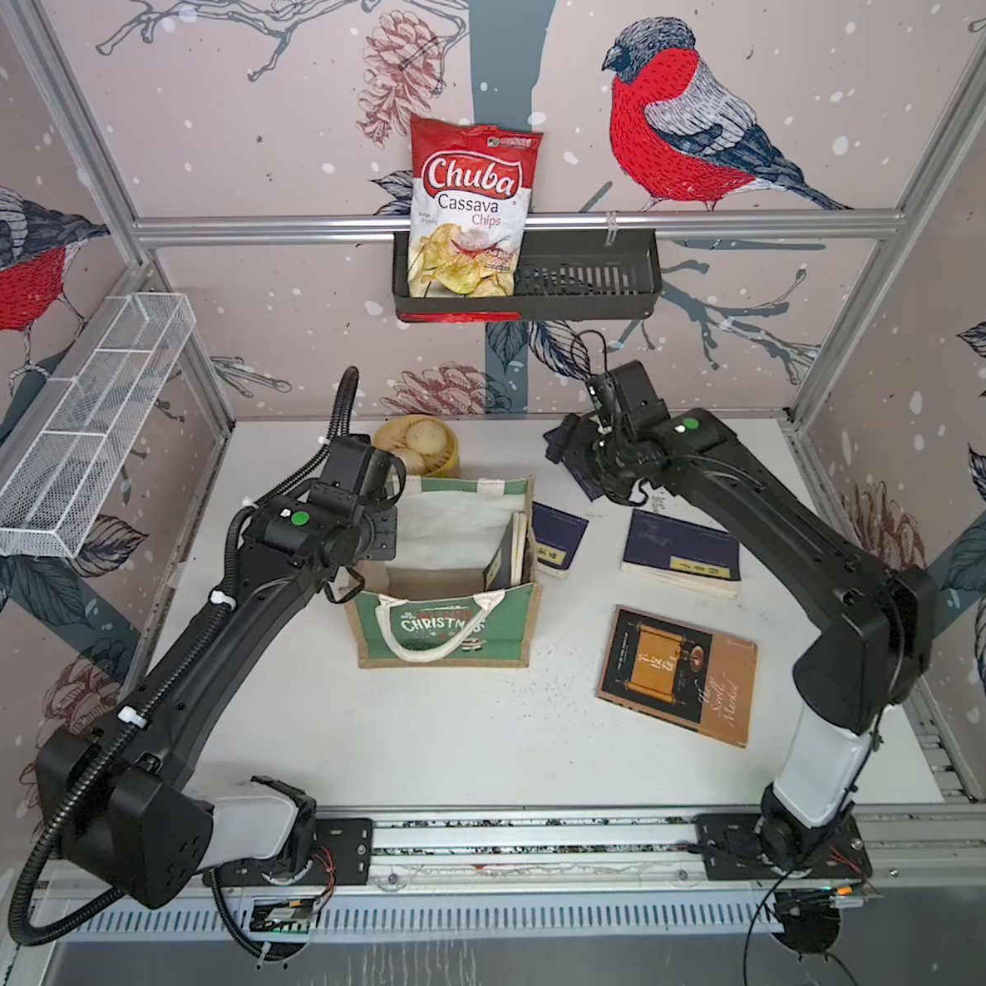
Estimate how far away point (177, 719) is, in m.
0.421
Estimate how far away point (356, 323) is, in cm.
112.2
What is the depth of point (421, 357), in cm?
117.9
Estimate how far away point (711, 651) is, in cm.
89.4
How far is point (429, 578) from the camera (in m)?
0.974
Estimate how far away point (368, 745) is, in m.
0.864
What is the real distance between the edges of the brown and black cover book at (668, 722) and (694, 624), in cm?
15.3
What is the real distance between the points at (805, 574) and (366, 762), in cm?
62.6
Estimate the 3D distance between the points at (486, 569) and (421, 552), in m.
0.109
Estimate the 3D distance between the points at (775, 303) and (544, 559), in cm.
62.3
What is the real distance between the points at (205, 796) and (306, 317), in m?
0.809
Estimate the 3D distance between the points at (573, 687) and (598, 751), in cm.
9.1
